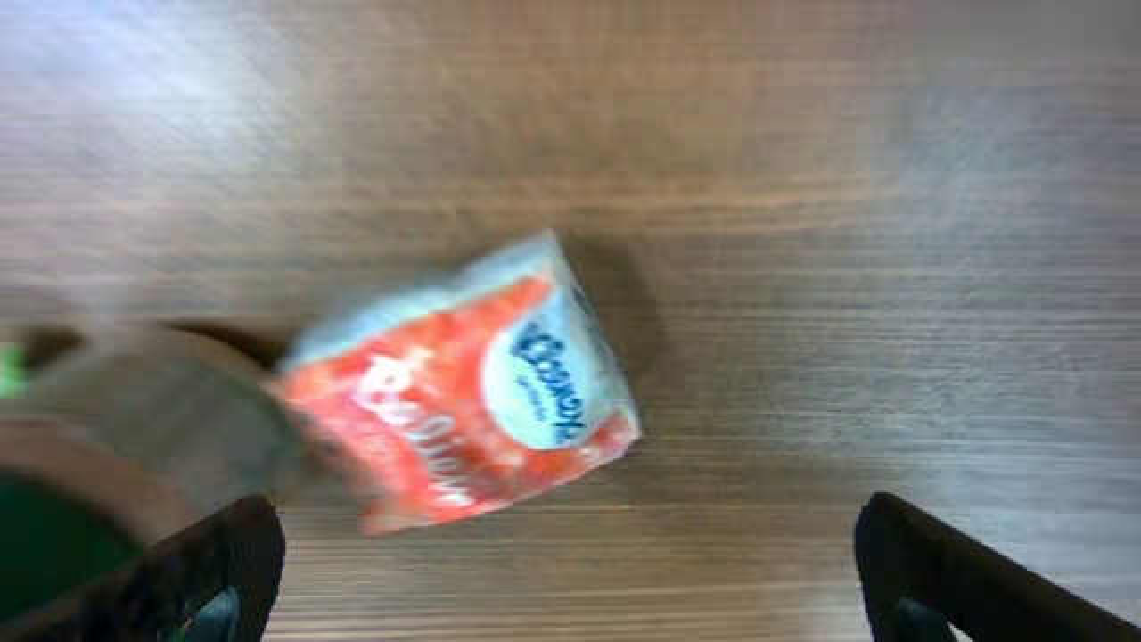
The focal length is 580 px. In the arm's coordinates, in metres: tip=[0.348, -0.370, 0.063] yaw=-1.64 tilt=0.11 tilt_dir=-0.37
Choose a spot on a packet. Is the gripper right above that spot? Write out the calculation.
Packet: pixel (453, 382)
Where the gripper would land: (563, 417)
Offset right in the picture ~ -0.024 m
Offset up in the picture ~ 0.009 m
Picture right, in the arm's axes = (cos(yaw), sin(yaw)) = (cos(-1.64), sin(-1.64)) = (-0.069, -0.998)
Picture up, in the arm's axes = (-sin(yaw), cos(yaw)) = (0.998, -0.069)
Move = offset right * picture right + offset up * picture up = -0.024 * (-0.069, -0.998) + 0.009 * (0.998, -0.069) = (0.011, 0.023) m
Target = tip + move = (0.348, -0.370) + (0.011, 0.023) = (0.359, -0.347) m
Length of the move = sqrt(0.011**2 + 0.023**2) = 0.025 m
Lined up (within 0.02 m)? 0.025 >= 0.02, so no
